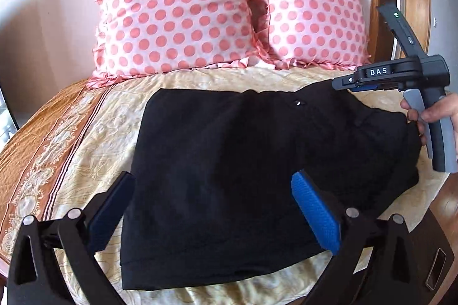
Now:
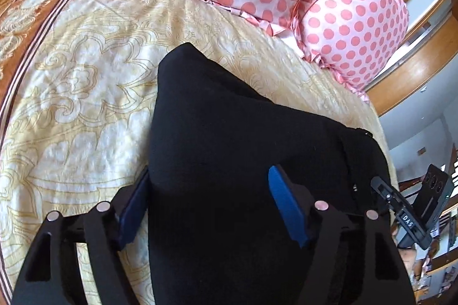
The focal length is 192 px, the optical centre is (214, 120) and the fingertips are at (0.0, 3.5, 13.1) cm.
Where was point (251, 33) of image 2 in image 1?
[225, 73]
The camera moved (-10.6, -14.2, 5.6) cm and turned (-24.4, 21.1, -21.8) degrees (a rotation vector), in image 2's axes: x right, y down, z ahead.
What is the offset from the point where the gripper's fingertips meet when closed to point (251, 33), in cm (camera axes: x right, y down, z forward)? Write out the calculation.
Match in image 1: (225, 73)
Lens distortion: too large to triangulate
Estimated depth ≈ 28.5 cm
Right of the camera ≈ 6.1 cm
Down from the camera ≈ -14.1 cm
From the fingertips = (right, down, depth) - fingertips = (6.1, -14.1, 28.5) - (0.0, 3.5, 13.1) = (6.1, -17.6, 15.4) cm
Is that point where the fingertips would close? no
